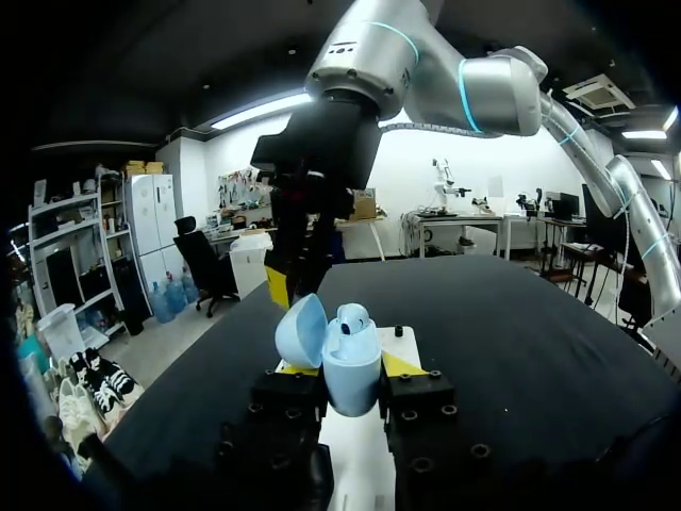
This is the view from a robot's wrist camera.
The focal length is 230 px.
closer one? the spot at (x=342, y=105) / the spot at (x=490, y=184)
Answer:
spot at (x=342, y=105)
I'd like the distance from the camera to the lid at pixel (x=300, y=331). (Unit: m) Leave out the unit.
Answer:
0.09
What's the depth to the spot at (x=490, y=186)? (Unit: m) Leave out the unit.
Answer:
2.42
Is the spot at (x=252, y=182) in excess of 7 metres from the lens?
Answer:
No
From the camera, how far is the spot at (x=543, y=335)? (Unit: m) Leave out the unit.
Answer:
0.22
How far away from the viewer does the spot at (x=472, y=342) sit? (Unit: m) Leave out the unit.
Answer:
0.25
Distance of the spot at (x=407, y=234) from the lens? (Unit: m) Leave out the unit.
Answer:
2.78
